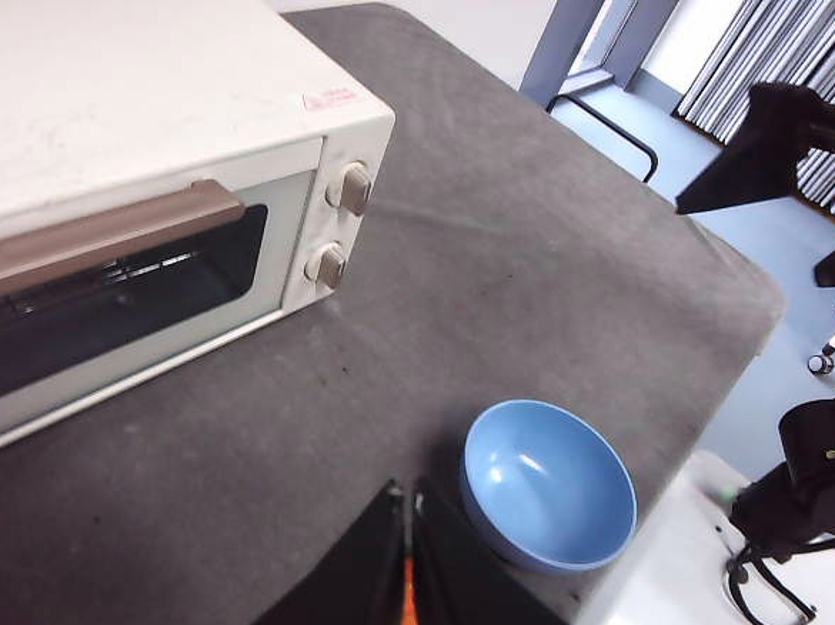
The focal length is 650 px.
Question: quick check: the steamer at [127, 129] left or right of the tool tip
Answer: Left

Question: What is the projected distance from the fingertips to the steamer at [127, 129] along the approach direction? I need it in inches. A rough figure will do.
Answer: 9 inches

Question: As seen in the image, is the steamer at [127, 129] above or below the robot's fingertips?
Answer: Above

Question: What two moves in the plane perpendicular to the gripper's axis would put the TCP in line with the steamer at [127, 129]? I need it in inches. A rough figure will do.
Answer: Left 6 inches, up 2 inches

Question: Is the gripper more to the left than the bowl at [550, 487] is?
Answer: Yes

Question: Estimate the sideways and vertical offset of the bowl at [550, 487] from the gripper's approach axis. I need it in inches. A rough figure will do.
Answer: Right 4 inches, down 9 inches

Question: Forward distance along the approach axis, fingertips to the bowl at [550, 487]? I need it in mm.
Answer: 334 millimeters

